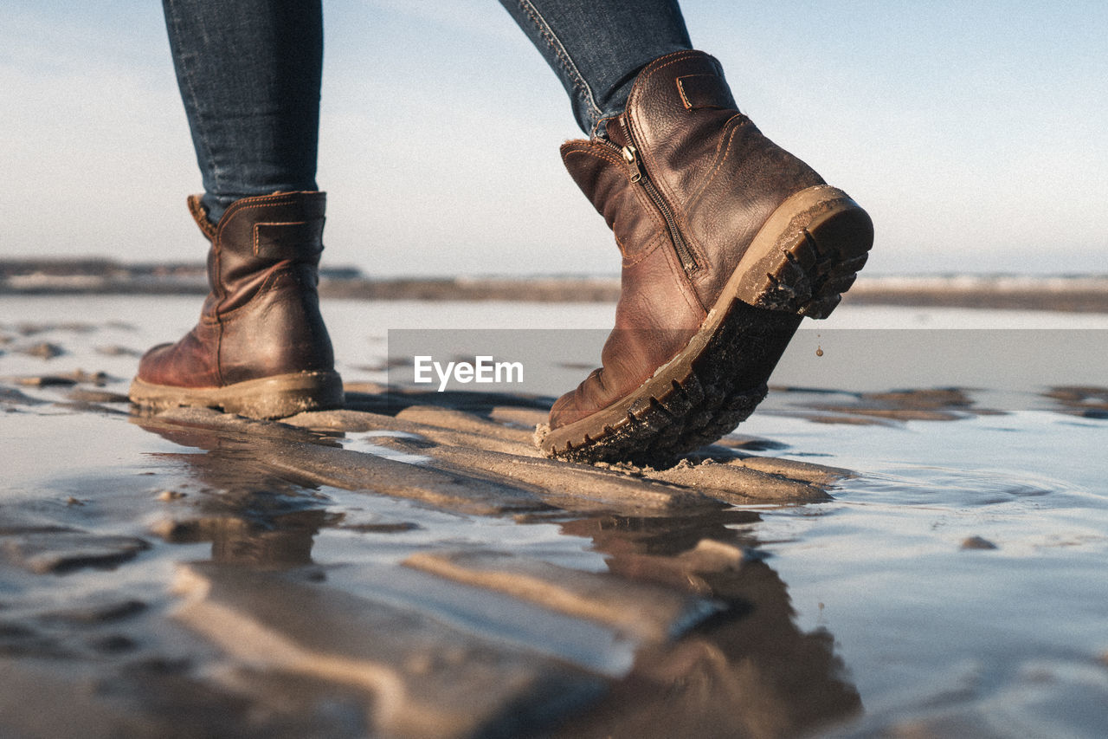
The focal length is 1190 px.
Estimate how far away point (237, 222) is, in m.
1.069
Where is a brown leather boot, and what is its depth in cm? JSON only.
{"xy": [697, 264], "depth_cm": 82.2}
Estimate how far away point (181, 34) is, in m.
0.986
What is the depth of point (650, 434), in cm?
82.9
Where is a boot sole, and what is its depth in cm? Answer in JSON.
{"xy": [731, 339], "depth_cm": 79.5}
